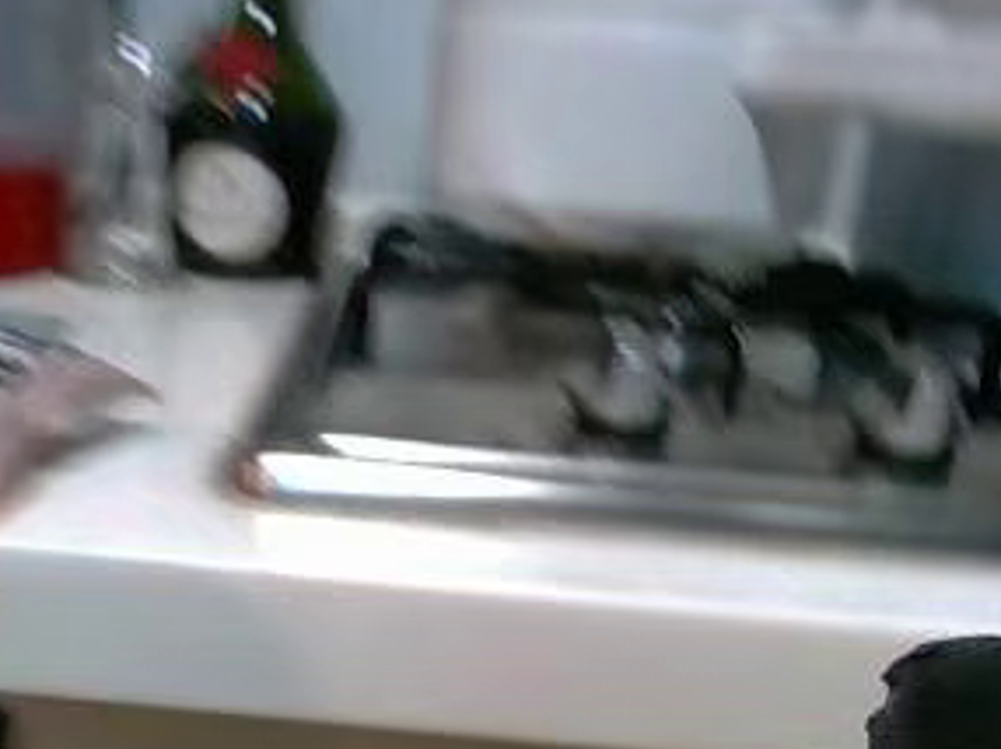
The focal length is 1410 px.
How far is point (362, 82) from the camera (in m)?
0.79
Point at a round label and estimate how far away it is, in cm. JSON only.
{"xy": [236, 204], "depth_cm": 70.6}
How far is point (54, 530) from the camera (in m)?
0.31
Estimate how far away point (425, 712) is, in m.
0.31
